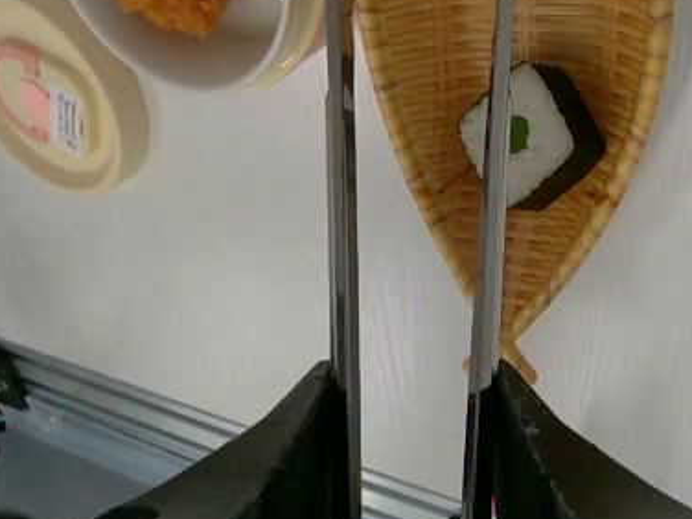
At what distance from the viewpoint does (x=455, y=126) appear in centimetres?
27.9

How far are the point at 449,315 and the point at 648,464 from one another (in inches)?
5.05

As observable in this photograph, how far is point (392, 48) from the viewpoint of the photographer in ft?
0.868

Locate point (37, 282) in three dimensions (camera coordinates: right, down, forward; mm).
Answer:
(-222, 17, 552)

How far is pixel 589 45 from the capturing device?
0.793 feet

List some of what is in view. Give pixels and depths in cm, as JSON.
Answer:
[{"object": "sushi roll", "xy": [529, 137], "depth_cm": 25.0}]

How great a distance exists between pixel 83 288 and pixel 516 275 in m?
0.347

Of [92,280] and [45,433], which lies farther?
[45,433]

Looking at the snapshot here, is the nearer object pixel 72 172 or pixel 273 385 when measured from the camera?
pixel 72 172

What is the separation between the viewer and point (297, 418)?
0.108 meters

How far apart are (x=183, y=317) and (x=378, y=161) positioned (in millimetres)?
211

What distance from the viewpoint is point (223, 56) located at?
0.292m

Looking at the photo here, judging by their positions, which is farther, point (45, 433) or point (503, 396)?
point (45, 433)

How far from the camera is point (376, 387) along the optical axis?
426 millimetres

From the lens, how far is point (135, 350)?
54.1 cm

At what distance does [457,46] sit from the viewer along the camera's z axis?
0.878ft

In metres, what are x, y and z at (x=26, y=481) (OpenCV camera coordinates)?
(-0.339, 0.238, 0.806)

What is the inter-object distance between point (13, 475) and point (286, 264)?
575mm
